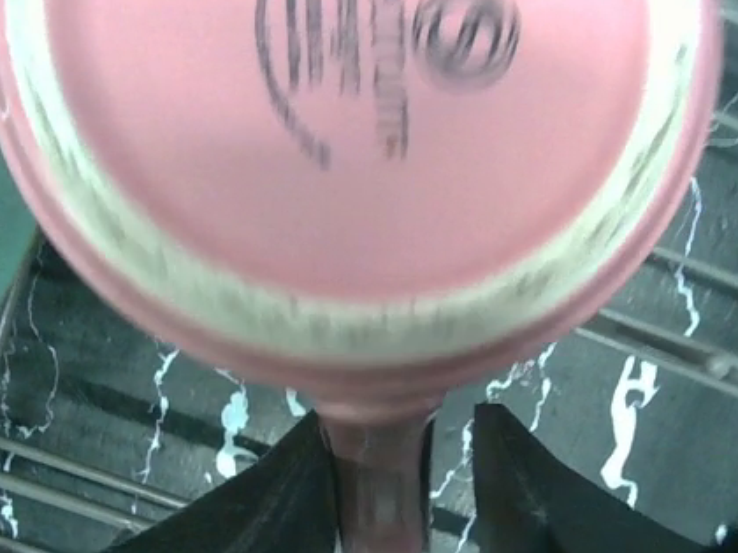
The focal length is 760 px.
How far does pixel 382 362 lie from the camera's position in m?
0.083

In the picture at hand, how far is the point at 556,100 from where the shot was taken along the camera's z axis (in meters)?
0.084

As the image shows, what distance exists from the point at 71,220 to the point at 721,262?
0.216 m

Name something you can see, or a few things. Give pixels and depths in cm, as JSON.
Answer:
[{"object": "pink mug", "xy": [355, 88], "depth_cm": 8.4}]

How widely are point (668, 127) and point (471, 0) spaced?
2.6 centimetres

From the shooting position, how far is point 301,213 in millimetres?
82

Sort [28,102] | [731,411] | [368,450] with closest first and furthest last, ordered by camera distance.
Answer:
1. [28,102]
2. [368,450]
3. [731,411]

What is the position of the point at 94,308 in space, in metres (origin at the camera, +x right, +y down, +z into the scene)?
(-0.087, 0.010, 0.246)

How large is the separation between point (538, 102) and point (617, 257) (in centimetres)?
1.9

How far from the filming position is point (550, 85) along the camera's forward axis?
3.30 inches

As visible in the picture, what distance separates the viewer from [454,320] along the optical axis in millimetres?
83

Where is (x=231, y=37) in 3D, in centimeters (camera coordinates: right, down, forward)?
(-1.5, -2.5, 8.4)

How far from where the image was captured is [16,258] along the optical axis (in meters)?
0.127

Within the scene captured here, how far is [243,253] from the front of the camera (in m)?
0.082

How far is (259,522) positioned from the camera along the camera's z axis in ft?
0.288

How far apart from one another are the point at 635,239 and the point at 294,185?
38 mm

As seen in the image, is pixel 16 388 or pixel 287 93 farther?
pixel 16 388

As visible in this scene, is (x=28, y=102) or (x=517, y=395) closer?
(x=28, y=102)
